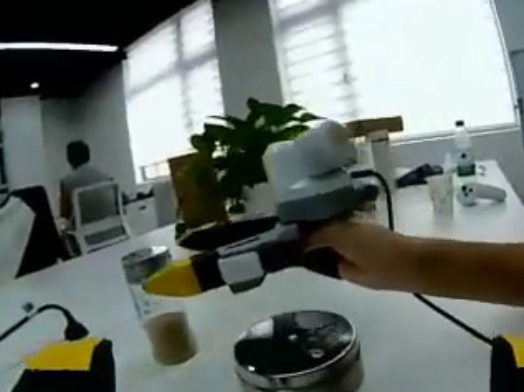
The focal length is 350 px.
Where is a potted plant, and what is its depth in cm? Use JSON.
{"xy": [233, 143], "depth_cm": 93.1}
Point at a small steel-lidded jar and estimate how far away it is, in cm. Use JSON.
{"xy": [300, 368], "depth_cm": 11.4}
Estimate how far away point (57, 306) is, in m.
0.367
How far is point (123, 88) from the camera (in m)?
3.843
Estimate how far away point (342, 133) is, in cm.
26.4
